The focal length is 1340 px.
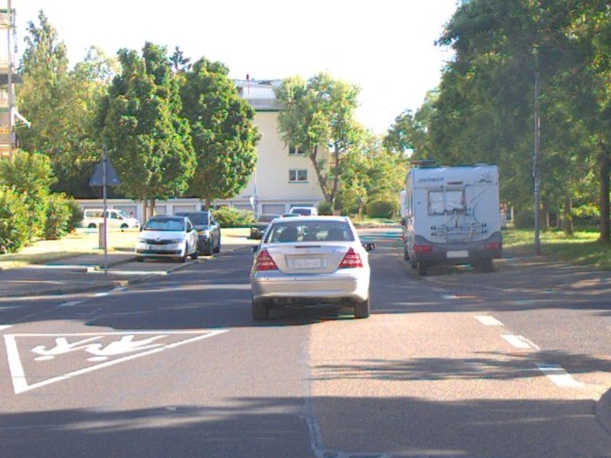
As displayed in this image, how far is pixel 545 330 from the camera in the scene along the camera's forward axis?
55.5ft

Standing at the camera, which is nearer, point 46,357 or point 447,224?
point 46,357

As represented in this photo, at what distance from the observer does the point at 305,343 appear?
15879 mm

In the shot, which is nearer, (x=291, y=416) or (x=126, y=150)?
(x=291, y=416)

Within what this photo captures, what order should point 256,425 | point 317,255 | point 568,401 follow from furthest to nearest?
1. point 317,255
2. point 568,401
3. point 256,425

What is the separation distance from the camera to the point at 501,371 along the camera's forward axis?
43.1ft

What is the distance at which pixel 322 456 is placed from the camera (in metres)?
8.75

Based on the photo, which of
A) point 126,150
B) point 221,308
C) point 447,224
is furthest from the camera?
point 126,150

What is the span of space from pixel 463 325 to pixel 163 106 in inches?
2213

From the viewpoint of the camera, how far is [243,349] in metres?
15.3

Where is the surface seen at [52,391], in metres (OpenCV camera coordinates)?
(-2.26, 1.38, 12.06)

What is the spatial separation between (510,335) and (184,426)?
7427 millimetres

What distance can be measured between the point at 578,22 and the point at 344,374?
2606 centimetres

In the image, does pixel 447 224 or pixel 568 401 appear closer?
pixel 568 401

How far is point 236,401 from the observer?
35.8 feet

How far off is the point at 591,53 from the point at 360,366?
23.5 metres

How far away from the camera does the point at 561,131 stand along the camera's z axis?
39357 mm

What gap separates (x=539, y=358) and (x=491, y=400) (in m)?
2.94

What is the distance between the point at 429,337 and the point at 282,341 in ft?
5.83

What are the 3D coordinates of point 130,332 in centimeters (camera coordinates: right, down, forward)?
(-233, 131, 1802)

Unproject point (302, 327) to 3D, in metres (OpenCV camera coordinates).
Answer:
(-0.04, 1.26, 17.88)

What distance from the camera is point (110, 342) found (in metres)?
16.6

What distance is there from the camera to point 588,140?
3850 cm
